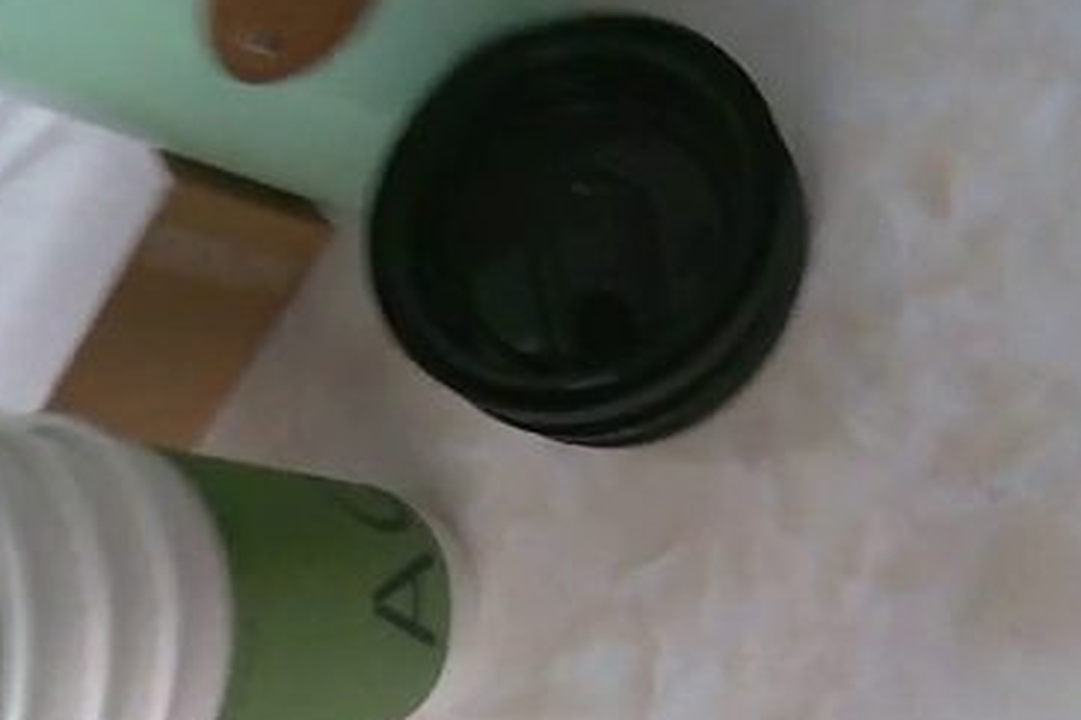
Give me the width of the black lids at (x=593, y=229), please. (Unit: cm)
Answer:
That'd be about 9.5 centimetres.
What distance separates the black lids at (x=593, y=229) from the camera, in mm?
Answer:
That's 259 millimetres.
